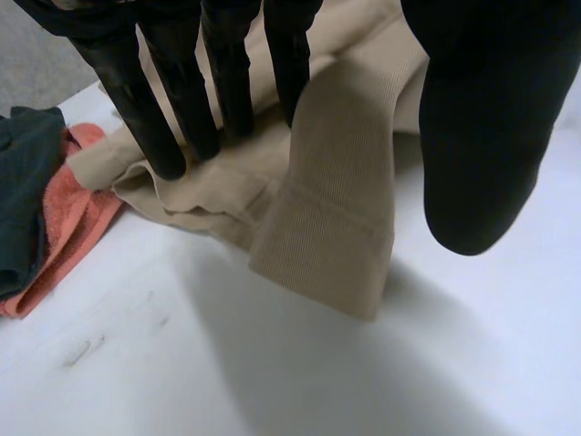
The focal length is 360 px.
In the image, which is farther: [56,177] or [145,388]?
[56,177]

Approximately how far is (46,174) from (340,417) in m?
0.279

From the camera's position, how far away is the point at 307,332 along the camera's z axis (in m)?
0.155

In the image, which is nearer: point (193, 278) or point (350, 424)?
point (350, 424)

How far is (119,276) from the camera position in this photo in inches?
8.79

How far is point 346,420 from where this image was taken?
127 mm

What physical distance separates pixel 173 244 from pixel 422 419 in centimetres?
16.7

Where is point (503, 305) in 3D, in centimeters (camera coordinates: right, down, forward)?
(8.2, 3.4, 13.6)

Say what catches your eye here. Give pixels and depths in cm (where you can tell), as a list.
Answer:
- orange cloth (62, 226): 25.0 cm
- ribbed tan hem (327, 209)

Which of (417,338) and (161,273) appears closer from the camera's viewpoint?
(417,338)

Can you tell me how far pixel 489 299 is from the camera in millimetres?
139

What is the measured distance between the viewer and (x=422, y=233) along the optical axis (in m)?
0.170

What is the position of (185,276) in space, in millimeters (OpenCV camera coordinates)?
(-59, 33, 203)

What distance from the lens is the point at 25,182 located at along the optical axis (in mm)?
267

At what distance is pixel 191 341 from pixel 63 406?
7.0 centimetres

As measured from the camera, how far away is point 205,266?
20.3 centimetres

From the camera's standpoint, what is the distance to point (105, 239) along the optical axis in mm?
257

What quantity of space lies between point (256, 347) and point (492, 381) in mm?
92
